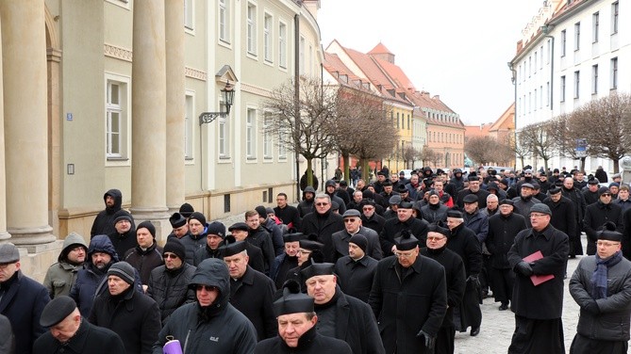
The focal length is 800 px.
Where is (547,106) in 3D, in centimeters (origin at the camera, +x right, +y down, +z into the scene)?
(1737, -526, 6022)

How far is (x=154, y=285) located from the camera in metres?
7.25

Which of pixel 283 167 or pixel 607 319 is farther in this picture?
pixel 283 167

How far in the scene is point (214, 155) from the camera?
25.5 meters

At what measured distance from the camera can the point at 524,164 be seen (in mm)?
70625

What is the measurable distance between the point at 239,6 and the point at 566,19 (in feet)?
112

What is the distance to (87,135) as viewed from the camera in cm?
1700

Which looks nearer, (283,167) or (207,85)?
(207,85)

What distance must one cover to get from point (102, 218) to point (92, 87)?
6111 millimetres

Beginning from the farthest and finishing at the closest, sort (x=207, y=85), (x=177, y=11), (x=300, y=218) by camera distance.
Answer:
(x=207, y=85) → (x=177, y=11) → (x=300, y=218)

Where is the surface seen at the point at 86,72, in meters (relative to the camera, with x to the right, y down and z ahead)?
(-4.82, -2.19, 16.92)

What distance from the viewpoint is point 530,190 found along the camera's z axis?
14.7 m

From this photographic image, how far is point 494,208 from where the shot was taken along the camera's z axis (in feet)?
45.4

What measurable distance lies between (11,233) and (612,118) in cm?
2617

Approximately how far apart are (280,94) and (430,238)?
20316 millimetres

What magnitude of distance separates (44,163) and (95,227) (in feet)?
4.53

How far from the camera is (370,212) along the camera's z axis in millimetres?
13016

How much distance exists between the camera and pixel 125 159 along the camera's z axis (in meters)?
18.7

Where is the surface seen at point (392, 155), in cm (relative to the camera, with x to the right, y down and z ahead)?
(632, -173, 6569)

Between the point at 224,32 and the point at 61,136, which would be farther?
the point at 224,32

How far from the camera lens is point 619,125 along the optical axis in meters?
32.1

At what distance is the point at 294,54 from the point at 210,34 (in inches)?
467

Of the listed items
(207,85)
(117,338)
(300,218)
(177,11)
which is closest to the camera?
(117,338)
